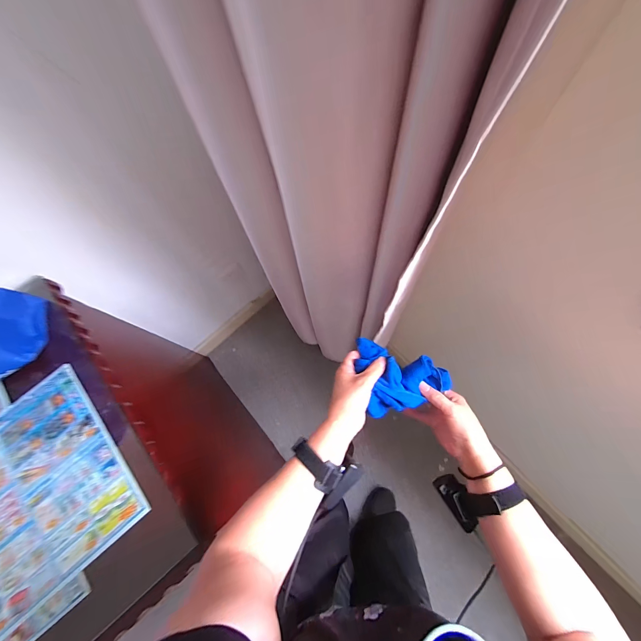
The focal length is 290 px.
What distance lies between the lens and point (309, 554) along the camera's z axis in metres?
0.531

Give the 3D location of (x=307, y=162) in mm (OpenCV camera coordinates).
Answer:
(-14, -166, 306)

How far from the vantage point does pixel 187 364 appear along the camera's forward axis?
1198mm

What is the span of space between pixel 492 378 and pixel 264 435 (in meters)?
0.843

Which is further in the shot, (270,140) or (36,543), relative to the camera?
(36,543)

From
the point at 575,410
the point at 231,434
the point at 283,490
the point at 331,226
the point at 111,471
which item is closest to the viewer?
the point at 283,490

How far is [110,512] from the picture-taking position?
0.440 metres

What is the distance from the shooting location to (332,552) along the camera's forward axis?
1.825 ft

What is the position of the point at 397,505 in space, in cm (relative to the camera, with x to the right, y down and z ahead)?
(28.5, 68.3, 107.6)

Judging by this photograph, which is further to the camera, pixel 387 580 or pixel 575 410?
pixel 575 410

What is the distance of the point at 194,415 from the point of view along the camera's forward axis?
108.0 cm

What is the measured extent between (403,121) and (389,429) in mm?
1081

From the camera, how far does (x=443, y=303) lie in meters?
0.795

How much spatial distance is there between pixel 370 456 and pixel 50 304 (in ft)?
3.472

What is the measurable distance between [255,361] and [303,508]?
897 mm

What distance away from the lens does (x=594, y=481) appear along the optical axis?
58.7 cm

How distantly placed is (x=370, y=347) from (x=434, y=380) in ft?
0.358

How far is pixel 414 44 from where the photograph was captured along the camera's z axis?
200 millimetres

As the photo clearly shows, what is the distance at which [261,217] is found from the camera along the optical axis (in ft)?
1.682

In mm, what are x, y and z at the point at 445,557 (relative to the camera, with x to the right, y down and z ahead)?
(429, 813, 1000)

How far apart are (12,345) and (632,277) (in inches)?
39.11

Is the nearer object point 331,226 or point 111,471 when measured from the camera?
point 331,226

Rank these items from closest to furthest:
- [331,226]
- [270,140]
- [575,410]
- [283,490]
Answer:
1. [270,140]
2. [283,490]
3. [331,226]
4. [575,410]
